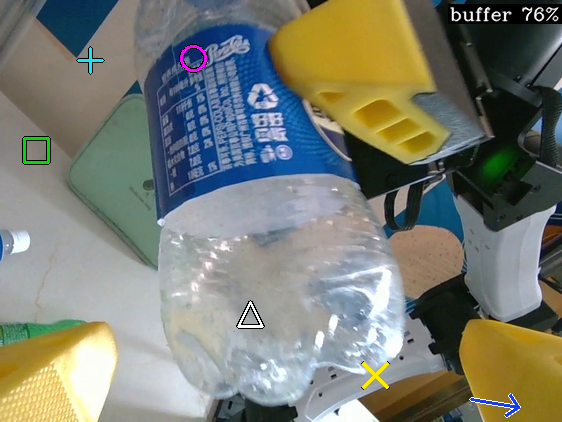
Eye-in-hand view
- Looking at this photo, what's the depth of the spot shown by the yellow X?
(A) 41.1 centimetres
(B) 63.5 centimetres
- (A) 41.1 centimetres
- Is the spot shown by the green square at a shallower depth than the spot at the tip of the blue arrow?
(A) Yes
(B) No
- (B) No
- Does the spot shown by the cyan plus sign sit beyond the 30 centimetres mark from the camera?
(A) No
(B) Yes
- (B) Yes
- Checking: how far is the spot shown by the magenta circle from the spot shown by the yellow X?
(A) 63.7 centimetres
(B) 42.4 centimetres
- (B) 42.4 centimetres
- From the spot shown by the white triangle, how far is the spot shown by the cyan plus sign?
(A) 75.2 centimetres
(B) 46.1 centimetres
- (A) 75.2 centimetres
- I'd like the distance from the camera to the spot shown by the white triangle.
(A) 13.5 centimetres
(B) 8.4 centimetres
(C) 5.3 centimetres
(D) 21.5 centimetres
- (B) 8.4 centimetres
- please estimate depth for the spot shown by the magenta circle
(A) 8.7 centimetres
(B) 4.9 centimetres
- (A) 8.7 centimetres
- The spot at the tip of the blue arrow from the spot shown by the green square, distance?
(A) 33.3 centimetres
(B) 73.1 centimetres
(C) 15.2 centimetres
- (B) 73.1 centimetres
